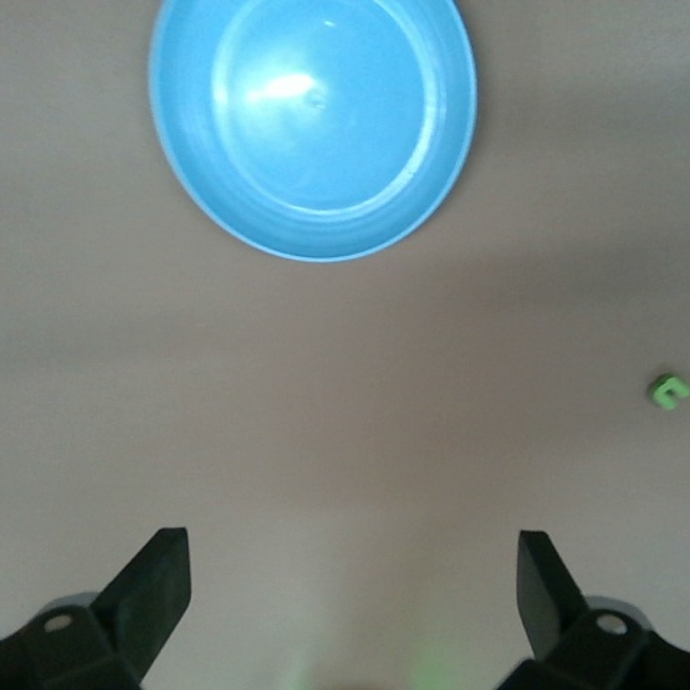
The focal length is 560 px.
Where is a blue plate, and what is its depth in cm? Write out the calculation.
Position in the image: (312, 121)
Edge pixels: (157, 130), (473, 130)
Apparent size = 473 - 157 = 316 px
Actual size ≈ 19.7 cm
Depth = focal length × actual size / apparent size = 560 × 19.7 / 316 = 34.9 cm
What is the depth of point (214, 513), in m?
0.51
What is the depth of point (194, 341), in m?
0.44
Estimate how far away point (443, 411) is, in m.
0.46
